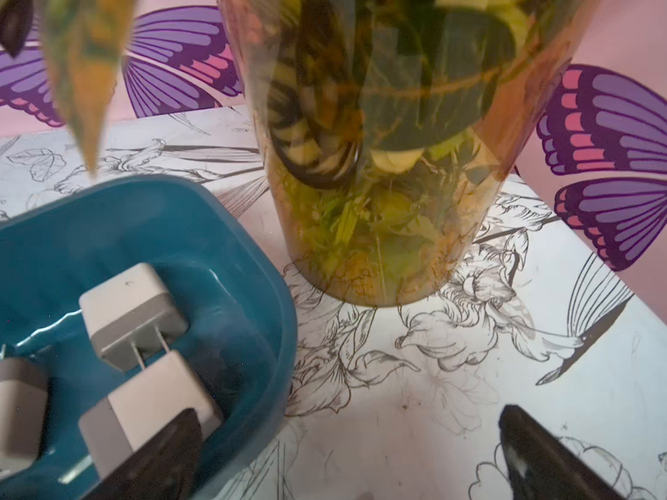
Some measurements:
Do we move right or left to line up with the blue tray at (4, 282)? left
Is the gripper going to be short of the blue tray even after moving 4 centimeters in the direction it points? yes
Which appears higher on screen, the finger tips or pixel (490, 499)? the finger tips
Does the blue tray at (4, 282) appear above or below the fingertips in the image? above
